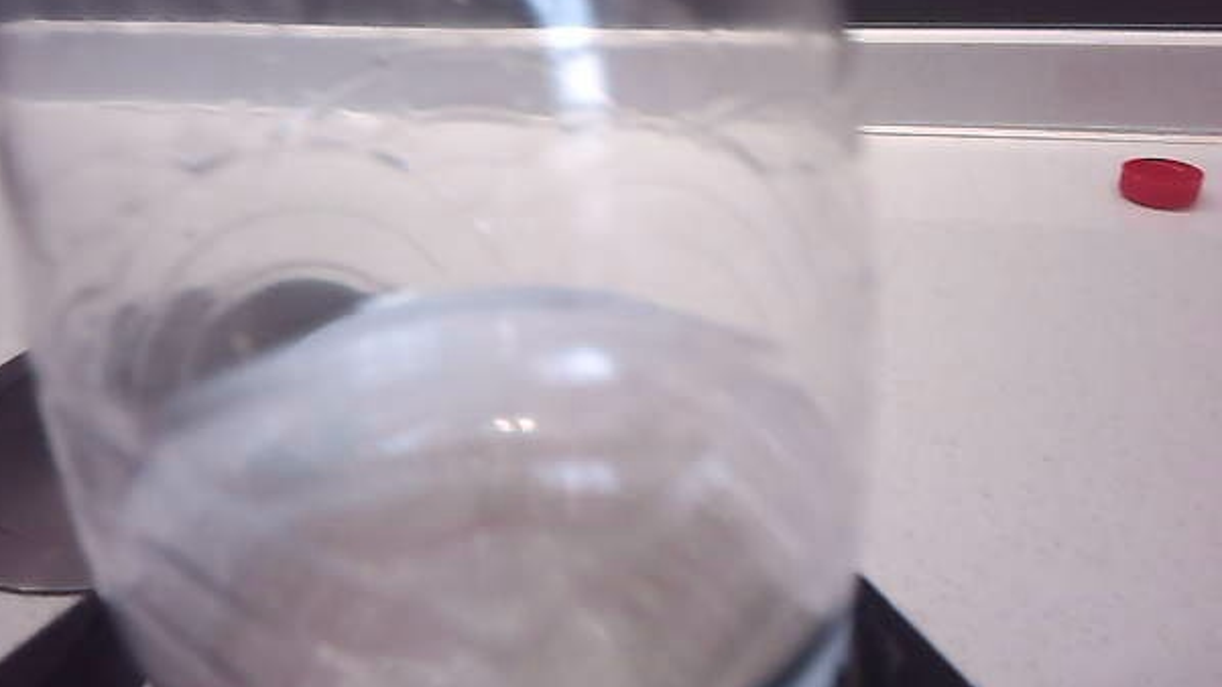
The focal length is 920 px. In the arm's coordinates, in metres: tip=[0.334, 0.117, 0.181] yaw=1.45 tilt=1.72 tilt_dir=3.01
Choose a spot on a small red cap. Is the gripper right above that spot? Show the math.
Small red cap: at (1166, 183)
Where the gripper would land: below the picture
Offset right in the picture: about 0.265 m
Offset up in the picture: about 0.332 m
Picture right, in the arm's axes = (cos(yaw), sin(yaw)) = (cos(1.45), sin(1.45)) = (0.121, 0.993)
Picture up, in the arm's axes = (-sin(yaw), cos(yaw)) = (-0.993, 0.121)
Move = offset right * picture right + offset up * picture up = 0.265 * (0.121, 0.993) + 0.332 * (-0.993, 0.121) = (-0.298, 0.303) m
Target = tip + move = (0.334, 0.117) + (-0.298, 0.303) = (0.036, 0.420) m
Length of the move = sqrt((-0.298)^2 + 0.303^2) = 0.425 m
Lined up (within 0.02 m)? 0.425 >= 0.02, so no
